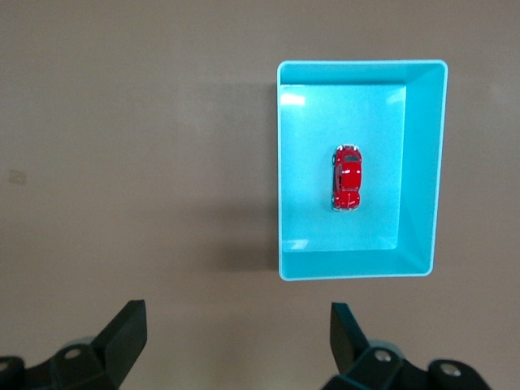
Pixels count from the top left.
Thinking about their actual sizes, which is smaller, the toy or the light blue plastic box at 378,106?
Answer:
The toy
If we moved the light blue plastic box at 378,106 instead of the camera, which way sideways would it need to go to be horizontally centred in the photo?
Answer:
Left
